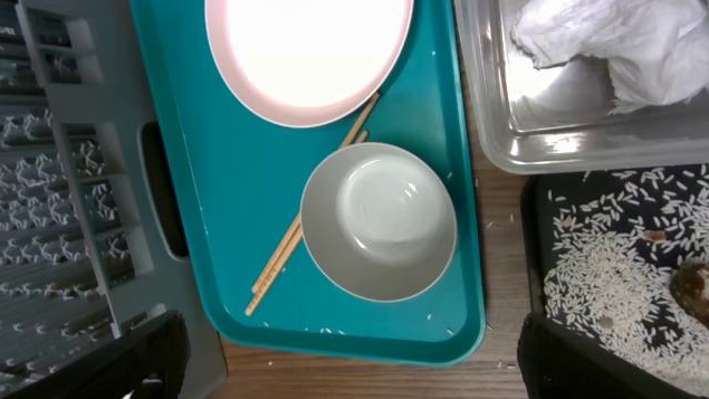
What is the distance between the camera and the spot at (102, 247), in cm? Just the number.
33.0

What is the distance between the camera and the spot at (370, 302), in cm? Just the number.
33.5

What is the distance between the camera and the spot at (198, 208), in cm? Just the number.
39.6

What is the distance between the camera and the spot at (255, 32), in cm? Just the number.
32.1

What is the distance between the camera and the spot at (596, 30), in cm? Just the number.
20.1

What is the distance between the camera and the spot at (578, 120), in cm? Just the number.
23.5

